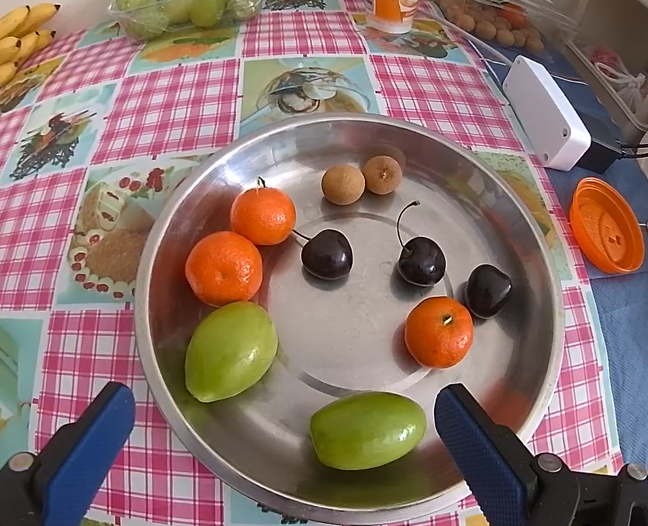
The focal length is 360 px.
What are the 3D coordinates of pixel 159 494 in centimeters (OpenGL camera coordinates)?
(-8.2, -12.1, -14.6)

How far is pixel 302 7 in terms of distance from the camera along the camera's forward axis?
0.372m

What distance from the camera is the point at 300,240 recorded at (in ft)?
0.720

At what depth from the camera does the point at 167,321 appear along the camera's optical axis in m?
0.171

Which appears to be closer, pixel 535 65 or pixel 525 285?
pixel 525 285

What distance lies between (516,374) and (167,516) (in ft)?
0.667

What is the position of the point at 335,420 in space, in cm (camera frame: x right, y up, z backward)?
(0.6, -6.9, -14.9)

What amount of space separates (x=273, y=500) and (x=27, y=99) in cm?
46.8

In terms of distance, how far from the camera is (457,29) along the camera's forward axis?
1.129 feet

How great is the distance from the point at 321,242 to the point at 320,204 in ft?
0.143

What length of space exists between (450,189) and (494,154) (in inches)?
3.04

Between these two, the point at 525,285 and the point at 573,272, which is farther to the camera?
the point at 573,272

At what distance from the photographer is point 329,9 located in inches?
14.73

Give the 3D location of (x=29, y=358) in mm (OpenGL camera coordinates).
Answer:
(-188, -61, -170)

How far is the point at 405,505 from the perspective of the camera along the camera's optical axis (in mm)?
128

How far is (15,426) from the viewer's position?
0.484 feet

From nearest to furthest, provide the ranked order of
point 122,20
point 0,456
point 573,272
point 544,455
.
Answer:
point 544,455 < point 0,456 < point 573,272 < point 122,20

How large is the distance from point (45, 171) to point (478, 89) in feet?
1.347

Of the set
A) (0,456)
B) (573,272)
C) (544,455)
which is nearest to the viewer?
(544,455)

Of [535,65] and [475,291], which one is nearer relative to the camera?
[475,291]

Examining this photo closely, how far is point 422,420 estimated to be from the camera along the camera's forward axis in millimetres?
154

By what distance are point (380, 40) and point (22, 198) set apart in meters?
0.380

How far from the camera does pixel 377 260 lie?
215 mm
